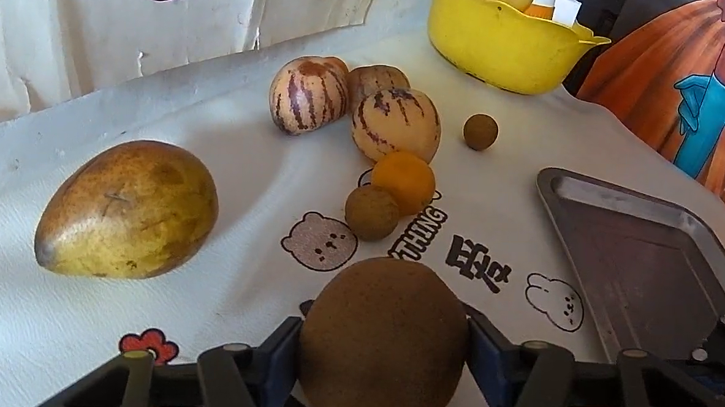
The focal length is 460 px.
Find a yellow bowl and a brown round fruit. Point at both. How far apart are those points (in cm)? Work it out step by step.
Yellow bowl: at (497, 49), depth ≈ 41.3 cm
Brown round fruit: at (384, 343), depth ≈ 12.1 cm
Offset in the image plane ≈ 22.6 cm
Depth offset = 41.3 - 12.1 = 29.2 cm
Distance = sqrt(offset in the image plane^2 + depth offset^2) = sqrt(22.6^2 + 29.2^2) = 36.9 cm
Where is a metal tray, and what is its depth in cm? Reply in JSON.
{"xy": [645, 257], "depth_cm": 30.2}
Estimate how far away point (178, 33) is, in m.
0.21
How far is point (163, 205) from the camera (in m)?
0.14
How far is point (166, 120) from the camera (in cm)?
24.0
